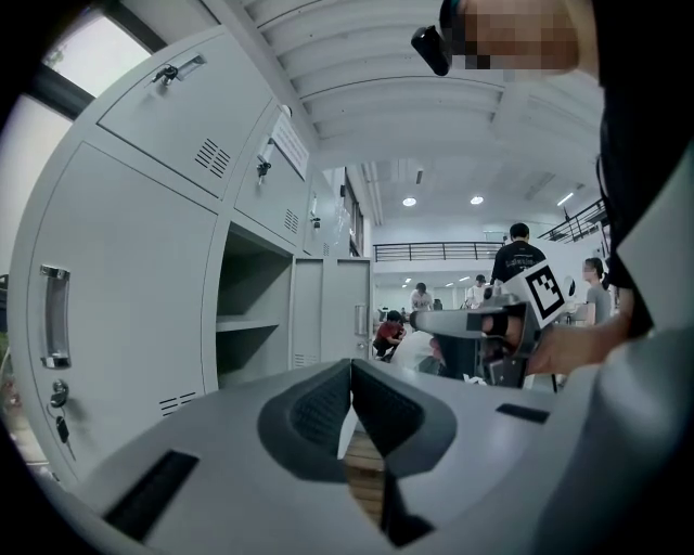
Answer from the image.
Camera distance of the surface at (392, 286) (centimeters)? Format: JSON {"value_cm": 621.0}
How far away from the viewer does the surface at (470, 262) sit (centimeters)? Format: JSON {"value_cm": 541.8}
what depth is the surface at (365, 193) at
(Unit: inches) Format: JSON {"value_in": 192.0}
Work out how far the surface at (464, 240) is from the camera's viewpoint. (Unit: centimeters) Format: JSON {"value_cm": 555.3}
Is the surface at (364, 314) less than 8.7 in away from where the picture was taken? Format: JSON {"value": false}
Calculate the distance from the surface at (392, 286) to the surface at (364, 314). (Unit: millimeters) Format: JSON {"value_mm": 5947}
